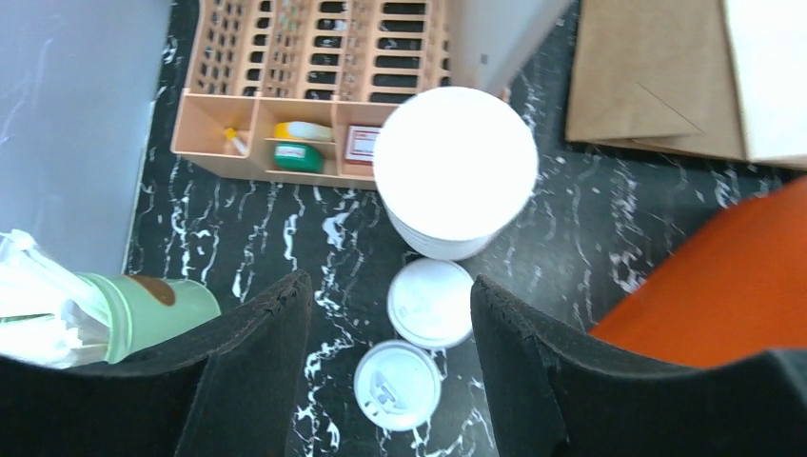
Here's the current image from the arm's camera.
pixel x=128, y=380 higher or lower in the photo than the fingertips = lower
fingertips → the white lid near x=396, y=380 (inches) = 12
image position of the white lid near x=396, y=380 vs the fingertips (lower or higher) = lower
